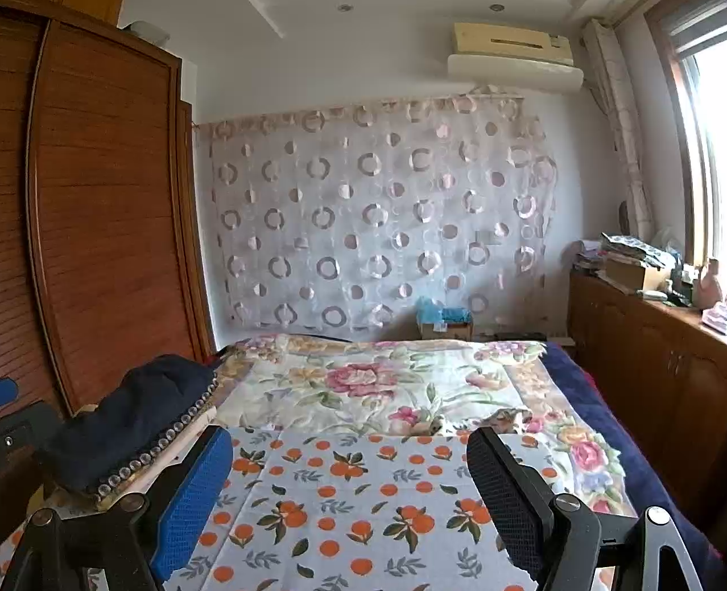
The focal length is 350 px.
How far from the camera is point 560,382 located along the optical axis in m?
1.17

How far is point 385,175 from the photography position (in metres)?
2.12

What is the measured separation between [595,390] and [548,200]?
1.33 m

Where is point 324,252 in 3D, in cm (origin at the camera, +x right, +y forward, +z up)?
(-24.2, 226.5, 27.2)

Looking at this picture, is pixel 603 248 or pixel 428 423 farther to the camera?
pixel 603 248

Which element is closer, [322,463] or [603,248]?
[322,463]

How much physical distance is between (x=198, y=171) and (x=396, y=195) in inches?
53.57

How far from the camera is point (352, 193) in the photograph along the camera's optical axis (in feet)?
7.11

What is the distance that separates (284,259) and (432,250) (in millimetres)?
937

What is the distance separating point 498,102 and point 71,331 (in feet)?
7.85

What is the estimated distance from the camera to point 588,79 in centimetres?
172.1

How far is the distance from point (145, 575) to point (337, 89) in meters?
2.42

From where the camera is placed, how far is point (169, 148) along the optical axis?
1.21 m

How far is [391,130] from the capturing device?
2053 millimetres

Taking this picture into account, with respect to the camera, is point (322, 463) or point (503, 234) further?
point (503, 234)

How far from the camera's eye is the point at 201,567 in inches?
11.12

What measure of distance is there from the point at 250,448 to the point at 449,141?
2.04 m

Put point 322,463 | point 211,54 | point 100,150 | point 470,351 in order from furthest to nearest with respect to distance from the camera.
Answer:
point 211,54 > point 470,351 > point 100,150 > point 322,463

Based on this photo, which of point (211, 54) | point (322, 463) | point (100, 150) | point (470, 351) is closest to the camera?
point (322, 463)

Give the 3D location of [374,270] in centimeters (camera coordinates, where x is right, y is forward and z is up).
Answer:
(6.5, 225.2, 15.7)

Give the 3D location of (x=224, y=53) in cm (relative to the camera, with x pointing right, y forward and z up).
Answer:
(-95.5, 203.9, 178.3)

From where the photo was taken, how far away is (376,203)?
2163 millimetres

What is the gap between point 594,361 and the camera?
5.680 feet
